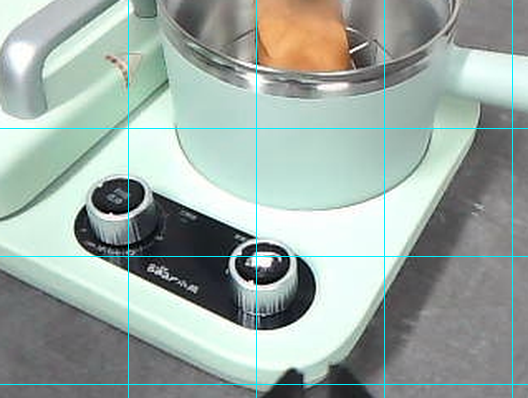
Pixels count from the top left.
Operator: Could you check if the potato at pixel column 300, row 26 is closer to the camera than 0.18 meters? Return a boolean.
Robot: False
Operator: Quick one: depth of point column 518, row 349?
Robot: Around 0.405 meters.
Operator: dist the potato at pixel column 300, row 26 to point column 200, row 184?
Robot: Around 0.102 meters.
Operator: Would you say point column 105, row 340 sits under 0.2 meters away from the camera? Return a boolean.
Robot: False
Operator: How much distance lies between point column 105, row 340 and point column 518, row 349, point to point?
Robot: Around 0.228 meters.
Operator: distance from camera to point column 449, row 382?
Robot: Around 0.392 meters.
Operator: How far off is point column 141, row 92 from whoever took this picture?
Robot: Around 0.456 meters.
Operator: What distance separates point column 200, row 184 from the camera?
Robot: Around 0.418 meters.
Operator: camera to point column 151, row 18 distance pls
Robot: Around 0.467 meters.
